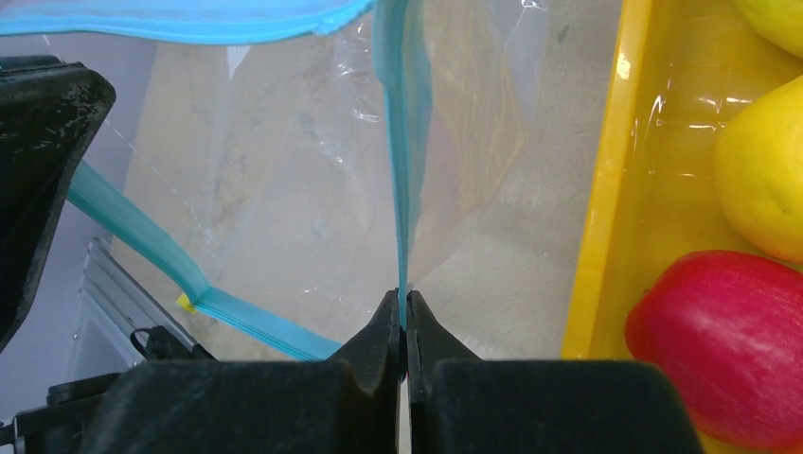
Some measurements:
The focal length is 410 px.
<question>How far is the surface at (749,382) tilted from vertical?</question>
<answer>83 degrees.</answer>
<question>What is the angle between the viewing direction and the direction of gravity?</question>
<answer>32 degrees.</answer>
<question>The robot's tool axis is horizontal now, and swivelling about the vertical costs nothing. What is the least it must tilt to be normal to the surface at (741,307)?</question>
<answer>63 degrees.</answer>
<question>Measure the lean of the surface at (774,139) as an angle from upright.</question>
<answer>55 degrees.</answer>
